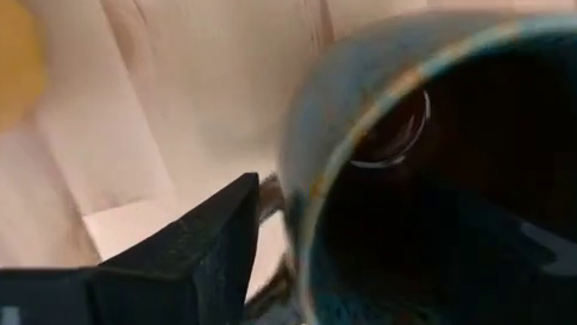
Ignoring left-right and up-down, how far ahead of the fingers along the tool axis is the dark mug @ (485, 166)? 49 mm along the approach axis.
Tell me whether the dark mug @ (485, 166) is left or right of the end effector. For the dark mug @ (485, 166), it's right.
